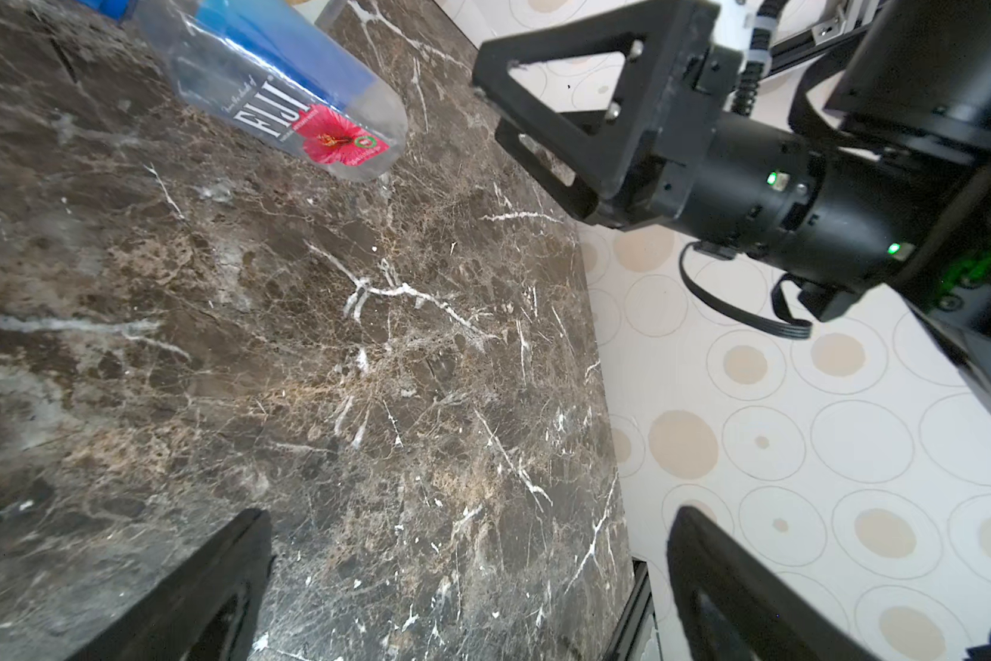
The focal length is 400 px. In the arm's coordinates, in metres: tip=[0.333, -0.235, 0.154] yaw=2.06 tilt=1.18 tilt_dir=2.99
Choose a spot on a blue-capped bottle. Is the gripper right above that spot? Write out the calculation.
Blue-capped bottle: at (251, 62)
Spot straight below the gripper: (182, 509)
Offset right in the picture ≈ -0.033 m (as if seen from straight overhead; perspective puts the point's pixel right of the landing spot)
Offset up in the picture ≈ 0.175 m
Picture right, in the arm's axes = (cos(yaw), sin(yaw)) = (cos(2.06), sin(2.06)) = (-0.470, 0.883)
Picture up, in the arm's axes = (-sin(yaw), cos(yaw)) = (-0.883, -0.470)
Move = offset right × picture right + offset up × picture up = -0.033 × (-0.470, 0.883) + 0.175 × (-0.883, -0.470) = (-0.139, -0.111) m
Target = tip + move = (0.333, -0.235) + (-0.139, -0.111) = (0.194, -0.346) m
Distance to move = √((-0.139)² + (-0.111)²) = 0.178 m
Lined up (within 0.02 m)? 0.178 ≥ 0.02, so no
